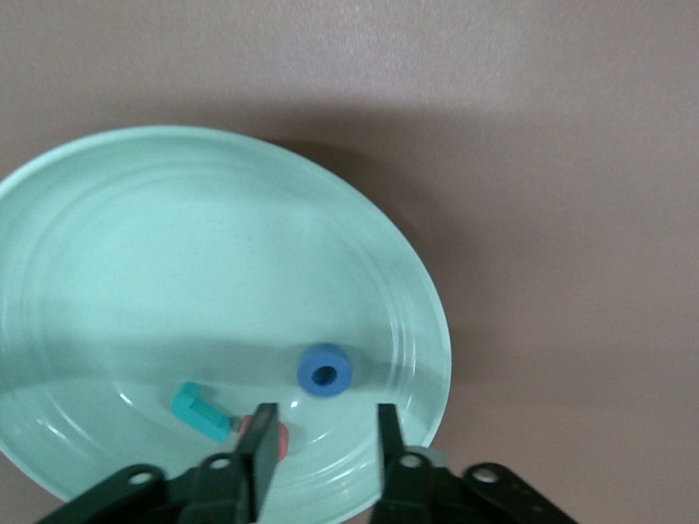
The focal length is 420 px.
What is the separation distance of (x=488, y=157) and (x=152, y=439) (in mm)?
204

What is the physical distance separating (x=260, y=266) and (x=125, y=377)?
0.286 ft

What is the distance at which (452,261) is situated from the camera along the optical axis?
182 mm

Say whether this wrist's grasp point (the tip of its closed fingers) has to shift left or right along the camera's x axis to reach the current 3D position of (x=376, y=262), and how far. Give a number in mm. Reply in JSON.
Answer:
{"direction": "right", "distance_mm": 20}

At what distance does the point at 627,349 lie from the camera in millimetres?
202

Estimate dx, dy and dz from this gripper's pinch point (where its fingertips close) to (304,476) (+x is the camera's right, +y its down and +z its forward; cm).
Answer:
(-1.4, 4.3, 4.8)

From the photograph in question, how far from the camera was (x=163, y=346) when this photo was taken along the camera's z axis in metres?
0.19

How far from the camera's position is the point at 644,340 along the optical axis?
0.655 feet

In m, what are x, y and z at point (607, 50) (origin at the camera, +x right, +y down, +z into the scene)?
(0.093, -0.079, 0.153)

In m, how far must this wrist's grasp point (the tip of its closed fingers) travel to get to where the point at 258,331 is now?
0.05

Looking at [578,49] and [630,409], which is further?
[630,409]

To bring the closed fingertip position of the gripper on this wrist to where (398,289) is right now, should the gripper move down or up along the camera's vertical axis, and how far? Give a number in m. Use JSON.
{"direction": "up", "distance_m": 0.053}

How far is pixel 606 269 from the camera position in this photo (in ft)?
0.61

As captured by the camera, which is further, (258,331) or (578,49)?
(258,331)

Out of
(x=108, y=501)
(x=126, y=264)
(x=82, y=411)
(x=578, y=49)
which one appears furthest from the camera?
(x=82, y=411)

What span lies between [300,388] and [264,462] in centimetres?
6.1

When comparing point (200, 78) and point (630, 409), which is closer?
point (200, 78)

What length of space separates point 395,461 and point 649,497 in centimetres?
21.3

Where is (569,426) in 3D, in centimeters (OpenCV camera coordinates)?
(11.3, 8.3, 21.9)

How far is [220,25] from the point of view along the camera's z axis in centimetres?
14.7

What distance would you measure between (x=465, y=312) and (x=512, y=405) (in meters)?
0.06

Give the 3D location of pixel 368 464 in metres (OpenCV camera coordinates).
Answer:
(0.008, 0.095, 0.202)

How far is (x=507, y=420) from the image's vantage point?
0.22 meters

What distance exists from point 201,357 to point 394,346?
8.9 cm

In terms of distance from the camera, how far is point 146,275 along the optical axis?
7.01 inches

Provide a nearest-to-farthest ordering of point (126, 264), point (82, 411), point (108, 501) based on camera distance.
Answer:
1. point (108, 501)
2. point (126, 264)
3. point (82, 411)

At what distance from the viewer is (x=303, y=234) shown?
171 mm
